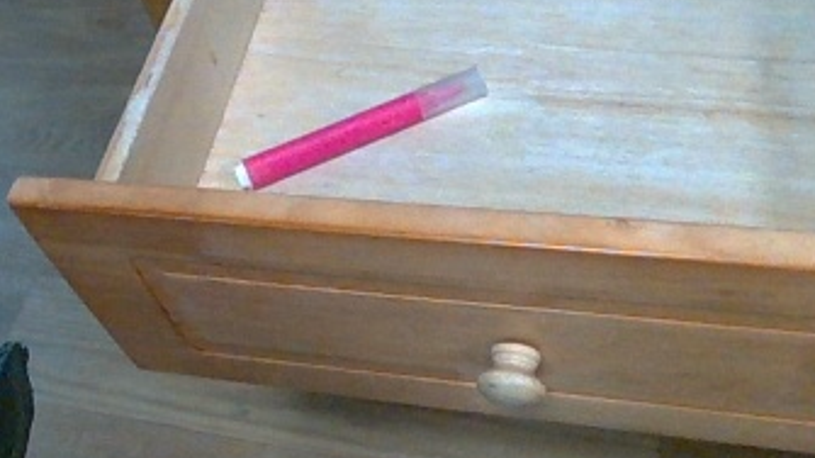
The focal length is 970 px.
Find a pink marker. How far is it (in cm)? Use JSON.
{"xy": [356, 132], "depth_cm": 47.3}
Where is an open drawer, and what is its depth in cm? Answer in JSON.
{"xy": [526, 313], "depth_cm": 33.8}
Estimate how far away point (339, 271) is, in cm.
34.4
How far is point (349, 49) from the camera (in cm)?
51.6
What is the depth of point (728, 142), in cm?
44.1
